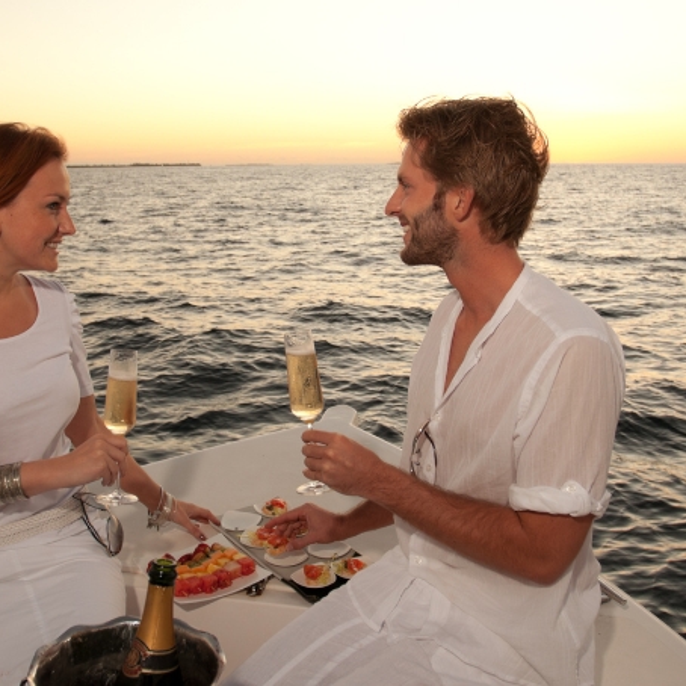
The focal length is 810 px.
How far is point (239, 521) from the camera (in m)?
3.47
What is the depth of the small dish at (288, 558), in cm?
314.5
